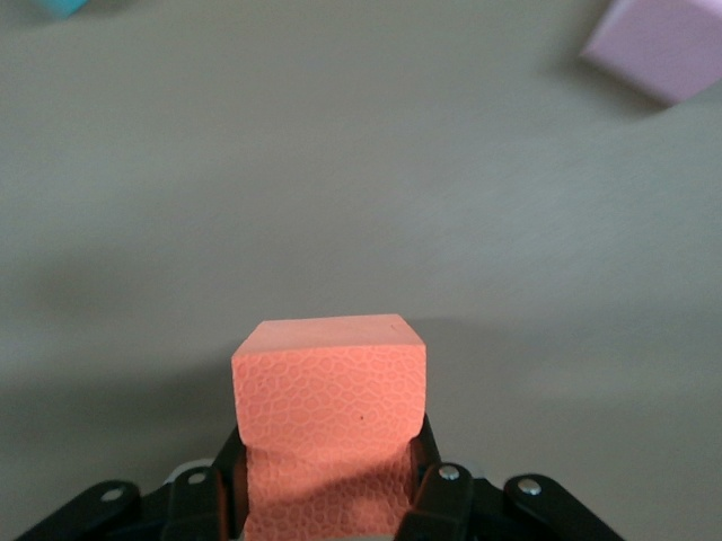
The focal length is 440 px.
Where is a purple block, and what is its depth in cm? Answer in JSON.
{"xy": [660, 44], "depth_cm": 20.3}
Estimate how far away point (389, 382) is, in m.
0.132
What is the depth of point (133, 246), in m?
0.245
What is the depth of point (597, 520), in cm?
9.4
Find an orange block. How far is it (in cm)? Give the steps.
Pixel: (329, 389)
Opposite edges: (241, 433), (421, 423)
Size in pixels = sqrt((421 - 241)^2 + (433 - 423)^2) = 180 px
Actual size: about 5.5 cm
Depth = focal length * actual size / size in pixels = 440 * 5.5 / 180 = 13.4 cm
